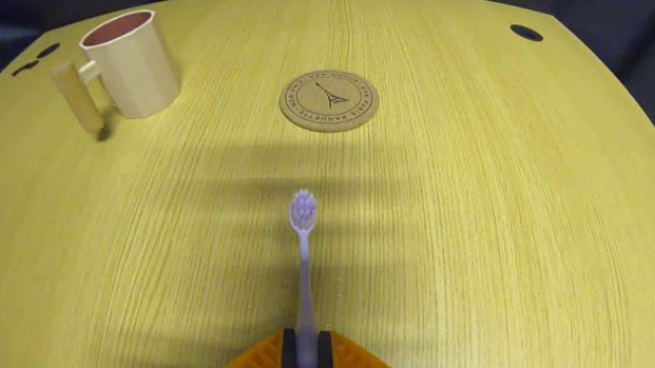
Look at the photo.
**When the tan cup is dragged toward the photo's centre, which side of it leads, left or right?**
right

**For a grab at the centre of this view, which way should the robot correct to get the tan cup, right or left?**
left

